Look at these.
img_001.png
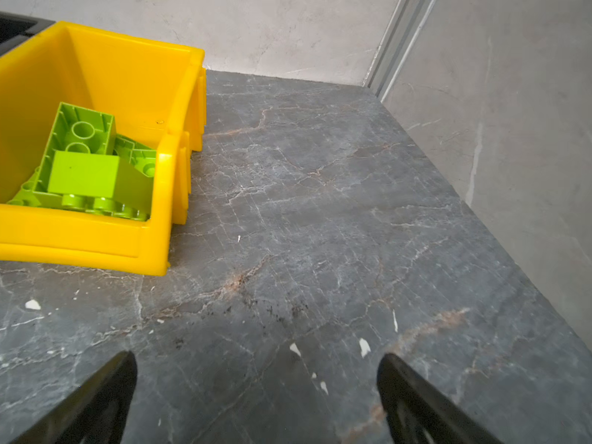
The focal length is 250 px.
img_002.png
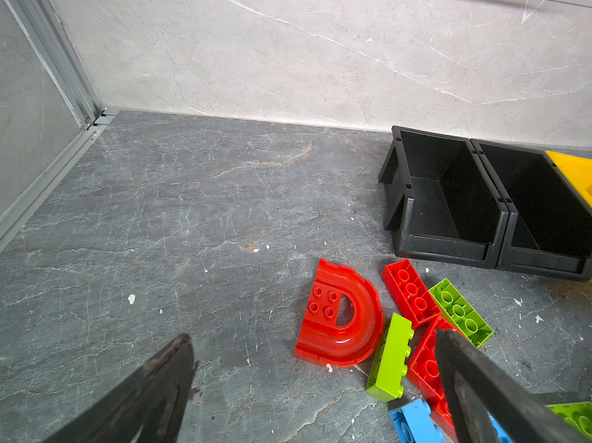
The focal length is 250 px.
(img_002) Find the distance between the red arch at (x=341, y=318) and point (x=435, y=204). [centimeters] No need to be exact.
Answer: 24cm.
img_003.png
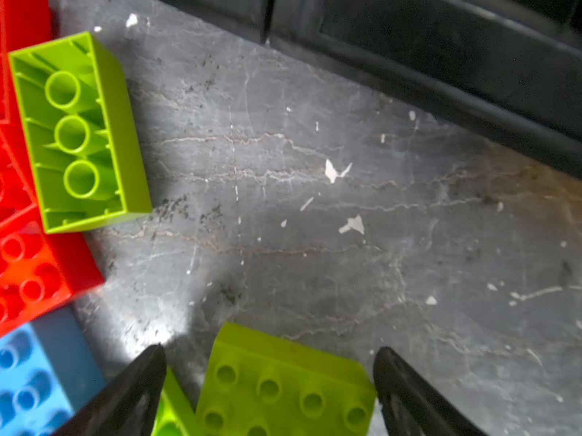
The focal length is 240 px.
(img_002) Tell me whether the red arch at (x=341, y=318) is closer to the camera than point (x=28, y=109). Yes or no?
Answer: Yes.
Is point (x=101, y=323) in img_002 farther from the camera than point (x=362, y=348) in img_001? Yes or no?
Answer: Yes.
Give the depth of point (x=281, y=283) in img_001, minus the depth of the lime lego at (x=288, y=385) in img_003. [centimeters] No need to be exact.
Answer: 10cm.
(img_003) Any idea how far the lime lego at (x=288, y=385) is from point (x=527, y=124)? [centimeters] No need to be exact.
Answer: 11cm.
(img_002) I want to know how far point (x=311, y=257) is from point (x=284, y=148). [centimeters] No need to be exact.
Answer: 21cm.
